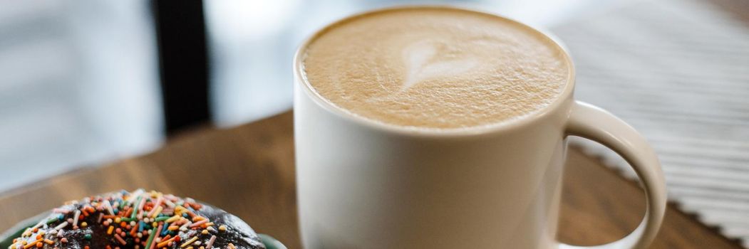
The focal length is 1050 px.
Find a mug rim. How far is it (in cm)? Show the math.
Position in the image: (432, 130)
Endpoints: (295, 76), (574, 87)
Apparent size = sqrt((574 - 295)^2 + (87 - 76)^2) = 279 px
Physical size: about 8.3 cm
Depth = focal length * physical size / apparent size = 1050 * 8.3 / 279 = 31.2 cm
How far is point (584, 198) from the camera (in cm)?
43.3
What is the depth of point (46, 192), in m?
0.418
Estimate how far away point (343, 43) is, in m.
0.363
